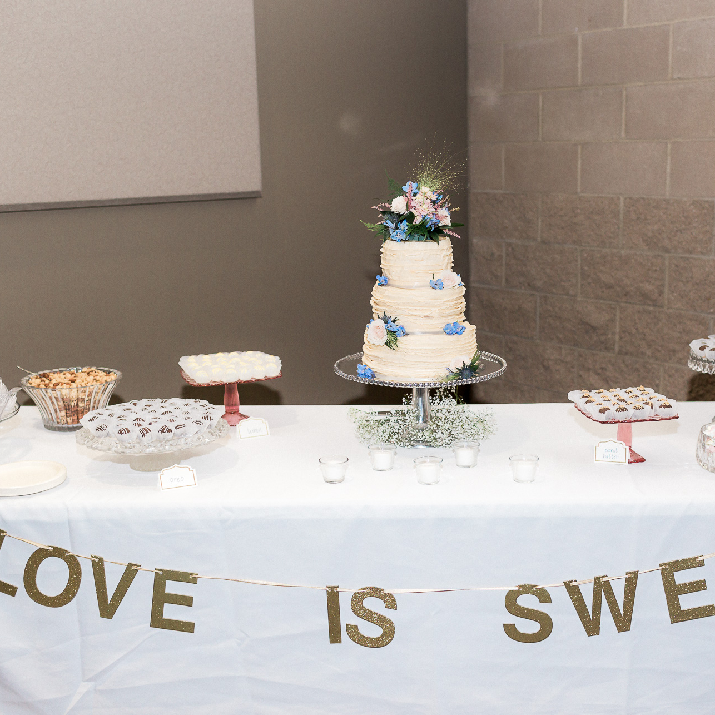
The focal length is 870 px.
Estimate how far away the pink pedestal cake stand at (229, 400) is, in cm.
233.4
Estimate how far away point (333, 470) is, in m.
1.893
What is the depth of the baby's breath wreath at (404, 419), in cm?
217.6
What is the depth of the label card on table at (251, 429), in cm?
221.5
